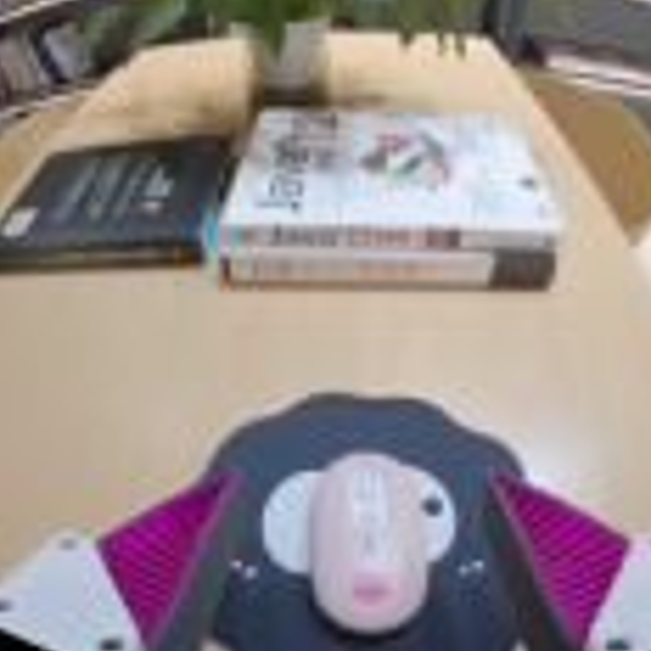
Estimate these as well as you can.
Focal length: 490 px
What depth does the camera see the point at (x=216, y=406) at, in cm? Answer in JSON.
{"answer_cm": 32.2}
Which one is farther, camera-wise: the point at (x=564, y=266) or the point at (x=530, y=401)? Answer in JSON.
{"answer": "point at (x=564, y=266)"}
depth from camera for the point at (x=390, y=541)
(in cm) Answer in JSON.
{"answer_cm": 22.6}
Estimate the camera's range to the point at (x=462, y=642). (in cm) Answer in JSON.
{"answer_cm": 21.5}
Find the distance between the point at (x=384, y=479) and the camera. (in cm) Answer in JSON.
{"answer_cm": 25.5}
